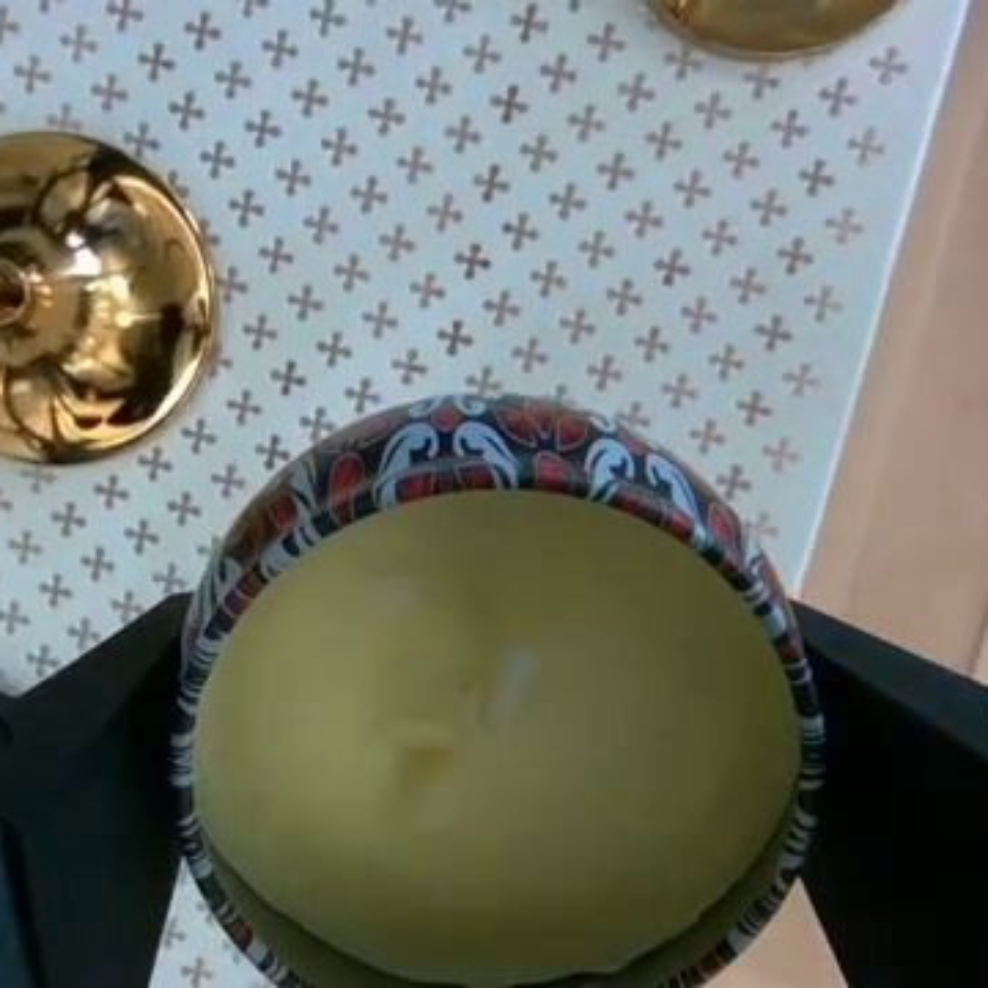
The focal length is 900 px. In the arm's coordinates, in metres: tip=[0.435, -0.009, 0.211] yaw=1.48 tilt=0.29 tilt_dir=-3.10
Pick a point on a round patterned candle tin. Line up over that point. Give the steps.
Round patterned candle tin: at (489, 728)
Spot straight below the gripper: (492, 648)
Error right in the picture ≈ -0.002 m
Error up in the picture ≈ -0.003 m
Picture right, in the arm's axes = (cos(yaw), sin(yaw)) = (cos(1.48), sin(1.48)) = (0.091, 0.996)
Picture up, in the arm's axes = (-sin(yaw), cos(yaw)) = (-0.996, 0.091)
Move = error right * picture right + error up * picture up = -0.002 * (0.091, 0.996) + (-0.003) * (-0.996, 0.091) = (0.003, -0.002) m
Goal = tip + move = (0.435, -0.009) + (0.003, -0.002) = (0.438, -0.011) m
Length of the move = sqrt(0.003^2 + (-0.002)^2) = 0.004 m
Lined up to begin with (within 0.02 m)? 0.004 < 0.02, so yes
